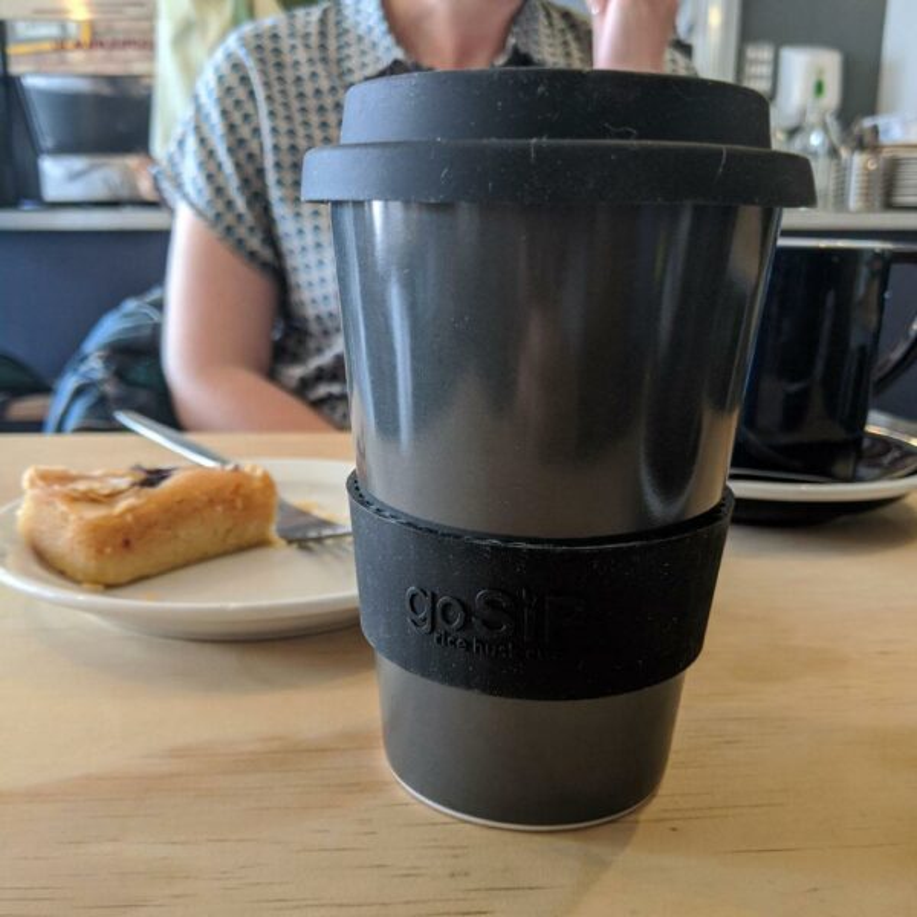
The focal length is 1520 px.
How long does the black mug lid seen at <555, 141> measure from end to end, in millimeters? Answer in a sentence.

The object referred to as the black mug lid seen at <555, 141> is roughly 98 millimeters long.

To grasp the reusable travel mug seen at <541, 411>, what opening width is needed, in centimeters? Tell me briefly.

The reusable travel mug seen at <541, 411> measures 7.9 centimeters across.

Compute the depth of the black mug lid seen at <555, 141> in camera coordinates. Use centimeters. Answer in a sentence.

From where the picture was taken, the black mug lid seen at <555, 141> is about 29.3 centimeters away.

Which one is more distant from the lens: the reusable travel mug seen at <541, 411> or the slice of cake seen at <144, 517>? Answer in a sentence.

Of the reusable travel mug seen at <541, 411> and the slice of cake seen at <144, 517>, the more distant from the viewpoint is the slice of cake.

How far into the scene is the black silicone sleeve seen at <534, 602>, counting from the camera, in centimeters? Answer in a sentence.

From the viewpoint of this photo, the black silicone sleeve seen at <534, 602> is 32.3 centimeters away.

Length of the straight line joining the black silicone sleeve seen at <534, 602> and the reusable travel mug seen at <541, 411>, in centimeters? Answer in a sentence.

The estimated distance from the reusable travel mug seen at <541, 411> to the black silicone sleeve seen at <534, 602> is 4.2 centimeters.

